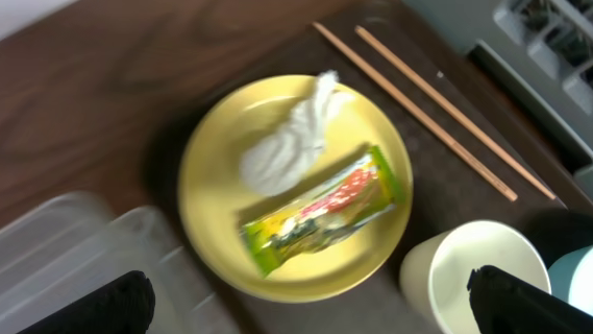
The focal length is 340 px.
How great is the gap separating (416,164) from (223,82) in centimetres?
19.2

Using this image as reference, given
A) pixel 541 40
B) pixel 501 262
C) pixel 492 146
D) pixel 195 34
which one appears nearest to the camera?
pixel 501 262

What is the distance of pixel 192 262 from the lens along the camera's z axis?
27.1 cm

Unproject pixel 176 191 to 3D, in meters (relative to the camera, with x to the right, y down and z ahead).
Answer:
(-0.101, 0.021, 0.289)

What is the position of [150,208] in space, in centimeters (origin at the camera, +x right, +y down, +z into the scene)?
(-11.8, 3.3, 27.8)

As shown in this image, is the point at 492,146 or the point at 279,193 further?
the point at 492,146

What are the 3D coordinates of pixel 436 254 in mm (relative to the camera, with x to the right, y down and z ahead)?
(84, 52, 200)

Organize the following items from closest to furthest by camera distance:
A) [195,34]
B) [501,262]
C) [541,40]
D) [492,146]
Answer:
1. [501,262]
2. [541,40]
3. [492,146]
4. [195,34]

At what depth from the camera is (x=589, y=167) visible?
0.281 meters

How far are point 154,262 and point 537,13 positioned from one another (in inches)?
14.06

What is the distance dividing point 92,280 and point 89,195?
0.225ft

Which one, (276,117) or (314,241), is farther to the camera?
(276,117)

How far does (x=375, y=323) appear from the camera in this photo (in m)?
0.265

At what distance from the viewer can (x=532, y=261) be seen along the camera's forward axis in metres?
0.203

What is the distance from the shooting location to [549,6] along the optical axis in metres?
0.243

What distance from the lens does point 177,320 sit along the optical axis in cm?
25.9

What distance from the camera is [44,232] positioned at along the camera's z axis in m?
0.278

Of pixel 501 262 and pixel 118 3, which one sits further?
pixel 118 3

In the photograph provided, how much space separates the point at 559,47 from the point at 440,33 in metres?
0.107

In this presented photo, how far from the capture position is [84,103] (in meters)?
0.310

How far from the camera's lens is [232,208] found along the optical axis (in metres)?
0.282

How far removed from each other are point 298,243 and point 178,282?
3.86 inches

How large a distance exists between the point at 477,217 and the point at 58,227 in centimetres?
35.2
